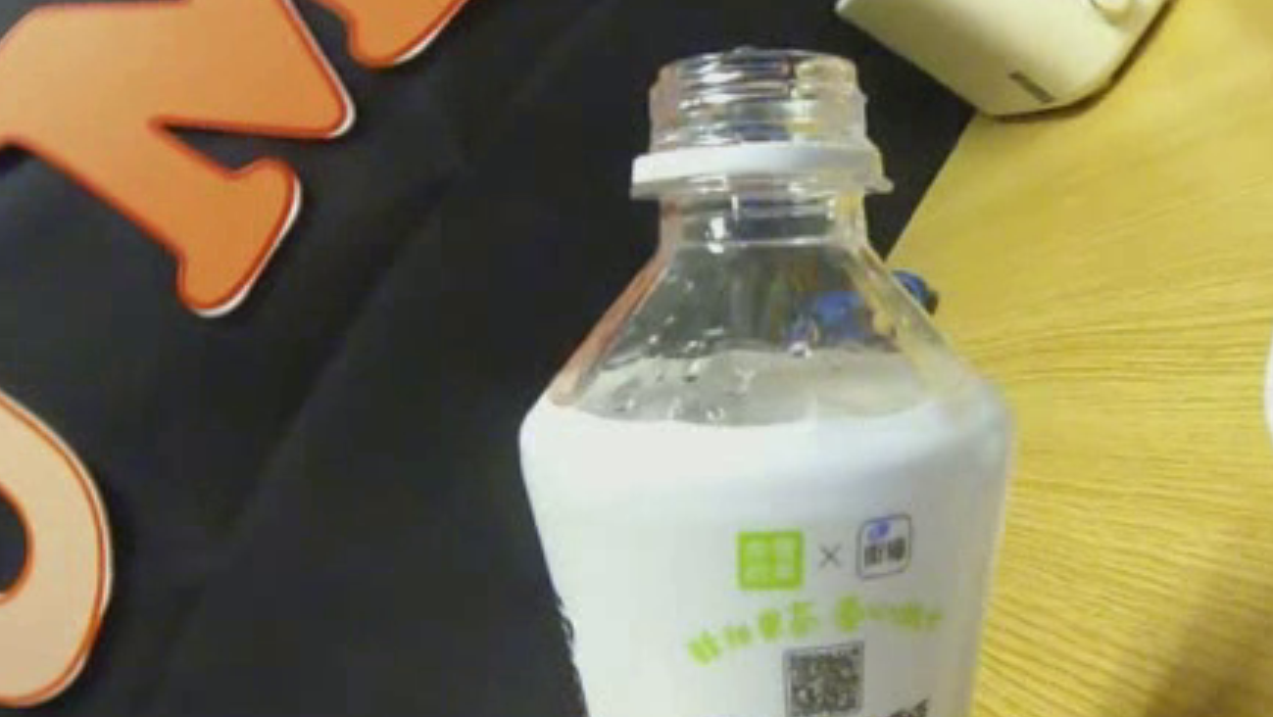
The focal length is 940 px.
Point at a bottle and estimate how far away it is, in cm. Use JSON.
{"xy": [762, 433], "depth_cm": 8.8}
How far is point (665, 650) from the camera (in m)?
0.095
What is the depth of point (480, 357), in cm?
57.3
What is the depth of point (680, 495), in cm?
8.8
